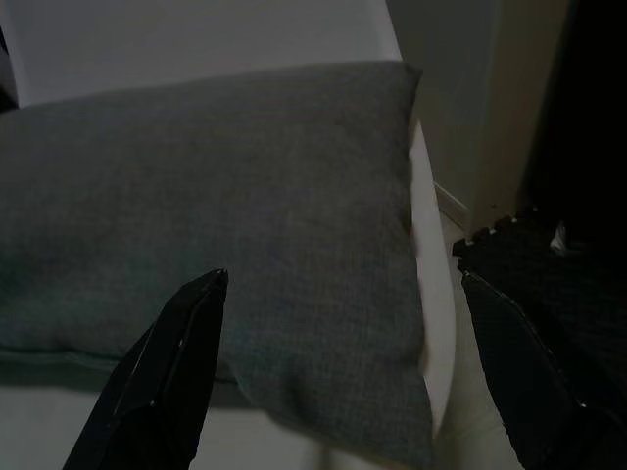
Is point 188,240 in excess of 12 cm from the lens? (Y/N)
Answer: Y.
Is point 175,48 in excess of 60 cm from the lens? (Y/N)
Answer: N.
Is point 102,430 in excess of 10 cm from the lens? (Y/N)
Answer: N.
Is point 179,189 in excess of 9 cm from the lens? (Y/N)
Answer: Y.
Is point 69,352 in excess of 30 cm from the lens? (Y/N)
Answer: N.
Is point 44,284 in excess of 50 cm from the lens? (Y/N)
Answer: N.
